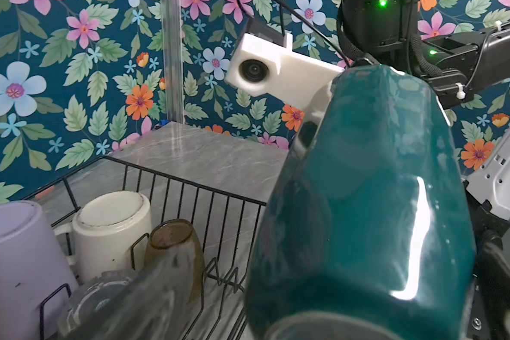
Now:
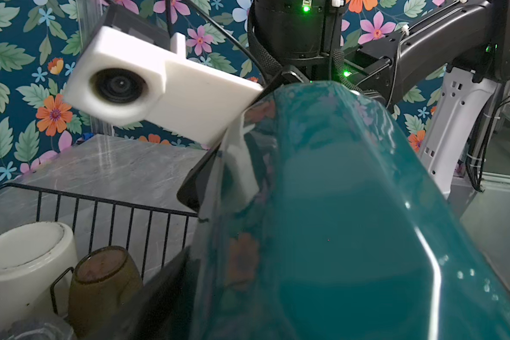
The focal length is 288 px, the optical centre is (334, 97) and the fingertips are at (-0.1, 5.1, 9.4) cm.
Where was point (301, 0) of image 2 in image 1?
out of view
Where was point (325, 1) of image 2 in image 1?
out of view
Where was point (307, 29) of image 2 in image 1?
[385, 21]
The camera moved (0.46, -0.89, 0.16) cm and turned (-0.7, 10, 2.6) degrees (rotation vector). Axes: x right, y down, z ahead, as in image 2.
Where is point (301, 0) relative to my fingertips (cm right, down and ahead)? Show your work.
In image 1: out of view, so can't triangulate
Depth by eye: about 23.4 cm
Right of the camera: about -2.7 cm
Down from the camera: about -7.4 cm
Offset = (right, down, depth) - fingertips = (-2.7, -7.4, 23.4) - (-0.1, 5.1, 9.4) = (-2.6, -12.5, 14.0) cm
Between the fingers? no
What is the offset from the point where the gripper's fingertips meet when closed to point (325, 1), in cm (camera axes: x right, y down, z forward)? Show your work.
In image 1: out of view, so can't triangulate
Depth by eye: about 24.6 cm
Right of the camera: about -0.8 cm
Down from the camera: about -7.6 cm
Offset = (right, down, depth) - fingertips = (-0.8, -7.6, 24.6) - (-0.1, 5.1, 9.4) = (-0.7, -12.7, 15.2) cm
Between the fingers? no
